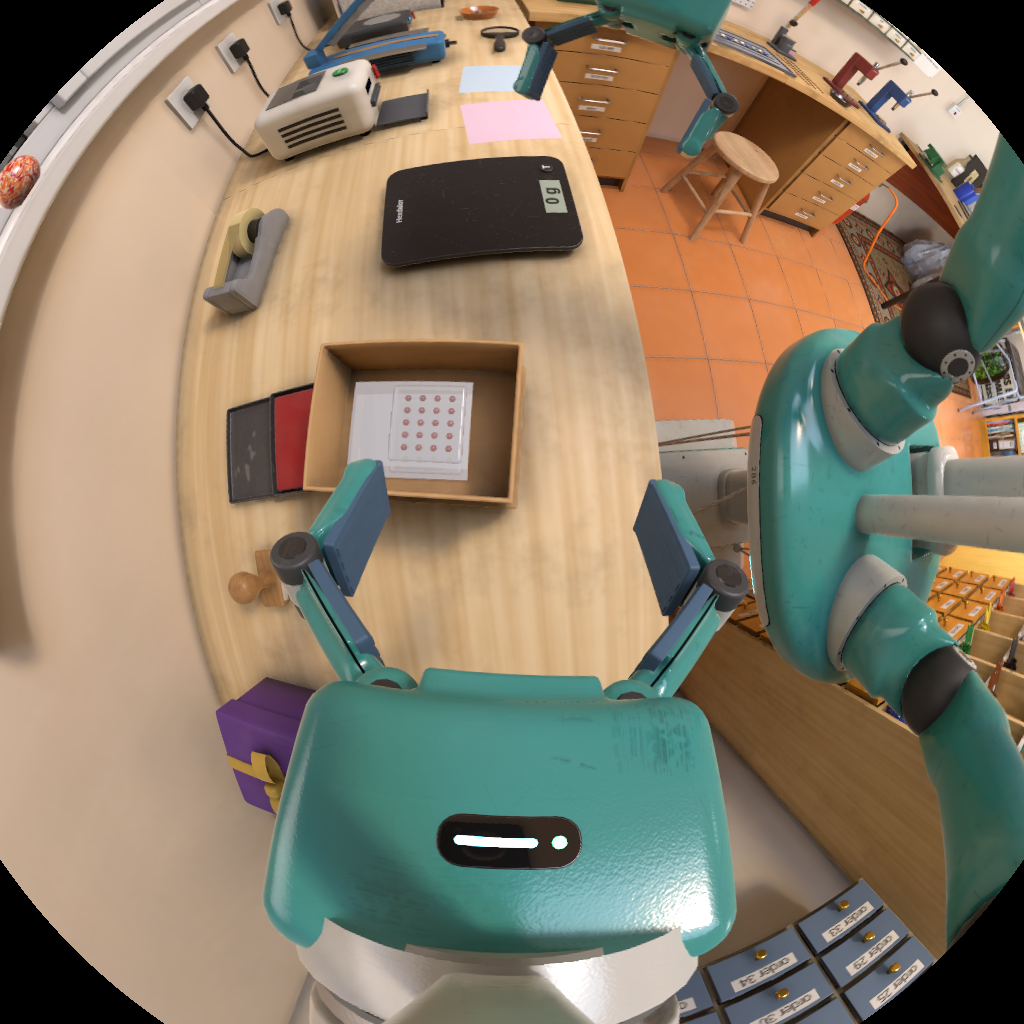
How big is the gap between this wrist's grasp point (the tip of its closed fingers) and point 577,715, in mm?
94

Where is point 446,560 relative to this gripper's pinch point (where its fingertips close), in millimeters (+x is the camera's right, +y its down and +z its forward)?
(-64, 53, 214)

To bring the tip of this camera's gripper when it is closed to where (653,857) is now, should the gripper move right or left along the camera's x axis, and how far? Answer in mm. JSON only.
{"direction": "right", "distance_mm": 18}

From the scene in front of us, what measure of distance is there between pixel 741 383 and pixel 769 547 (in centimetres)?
116.2

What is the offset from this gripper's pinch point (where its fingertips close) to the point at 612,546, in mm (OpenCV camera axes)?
(97, 40, 216)

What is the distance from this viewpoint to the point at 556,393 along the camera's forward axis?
346mm

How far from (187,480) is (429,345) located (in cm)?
37.0

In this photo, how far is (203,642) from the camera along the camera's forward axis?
0.349 meters

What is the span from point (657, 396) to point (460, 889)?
4.466 feet

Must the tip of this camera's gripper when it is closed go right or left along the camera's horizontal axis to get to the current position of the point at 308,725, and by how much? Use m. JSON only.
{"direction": "left", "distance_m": 0.033}

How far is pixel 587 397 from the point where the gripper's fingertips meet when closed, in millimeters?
246

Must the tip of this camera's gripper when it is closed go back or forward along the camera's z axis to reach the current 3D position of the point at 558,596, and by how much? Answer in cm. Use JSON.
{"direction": "forward", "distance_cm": 21.7}

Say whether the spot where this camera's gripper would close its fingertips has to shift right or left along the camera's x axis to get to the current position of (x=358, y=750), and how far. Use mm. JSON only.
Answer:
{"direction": "left", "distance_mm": 23}

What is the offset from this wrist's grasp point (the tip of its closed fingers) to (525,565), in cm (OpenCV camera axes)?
(1.2, 5.7, 21.6)

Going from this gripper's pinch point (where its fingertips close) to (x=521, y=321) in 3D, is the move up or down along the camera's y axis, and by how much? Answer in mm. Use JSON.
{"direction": "up", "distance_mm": 185}

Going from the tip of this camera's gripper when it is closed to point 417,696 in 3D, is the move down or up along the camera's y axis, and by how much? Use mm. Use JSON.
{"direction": "down", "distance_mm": 36}

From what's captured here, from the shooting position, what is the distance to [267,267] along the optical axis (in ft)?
1.058

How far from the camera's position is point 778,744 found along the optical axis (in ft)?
1.895

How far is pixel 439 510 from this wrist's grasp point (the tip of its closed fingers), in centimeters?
22.3

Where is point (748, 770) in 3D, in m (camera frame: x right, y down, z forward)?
(0.611, 0.668, 0.662)
